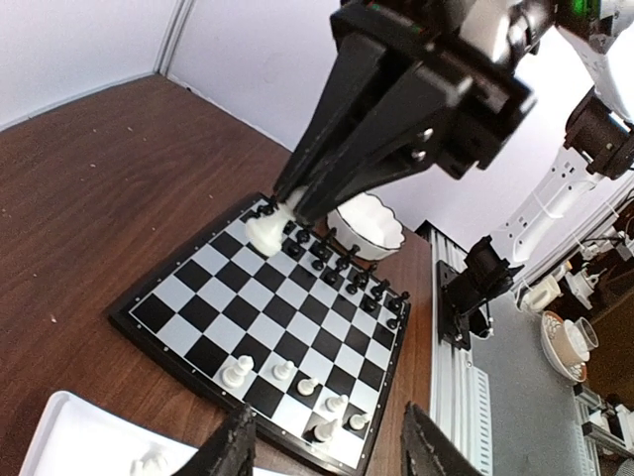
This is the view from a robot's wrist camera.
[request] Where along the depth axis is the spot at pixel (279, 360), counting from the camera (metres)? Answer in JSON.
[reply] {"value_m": 0.312}
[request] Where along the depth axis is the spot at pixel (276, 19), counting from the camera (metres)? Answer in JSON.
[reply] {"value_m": 0.546}
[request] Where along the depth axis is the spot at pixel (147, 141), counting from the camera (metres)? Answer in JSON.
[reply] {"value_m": 0.442}
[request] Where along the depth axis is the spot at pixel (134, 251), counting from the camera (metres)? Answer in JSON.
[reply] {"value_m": 0.320}
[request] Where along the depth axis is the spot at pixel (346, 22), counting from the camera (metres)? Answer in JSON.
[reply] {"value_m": 0.126}
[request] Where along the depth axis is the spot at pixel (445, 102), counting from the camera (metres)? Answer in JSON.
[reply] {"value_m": 0.115}
